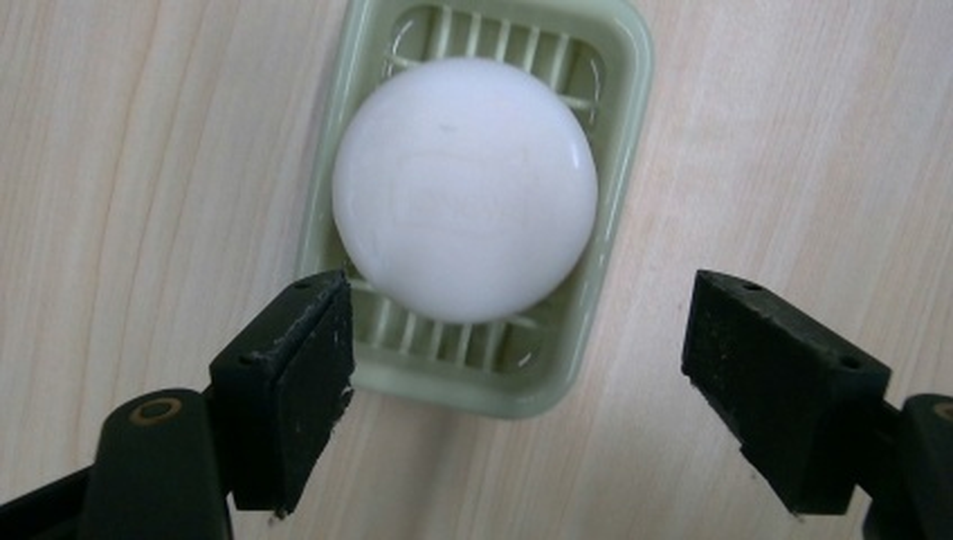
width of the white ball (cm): 7
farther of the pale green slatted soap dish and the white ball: pale green slatted soap dish
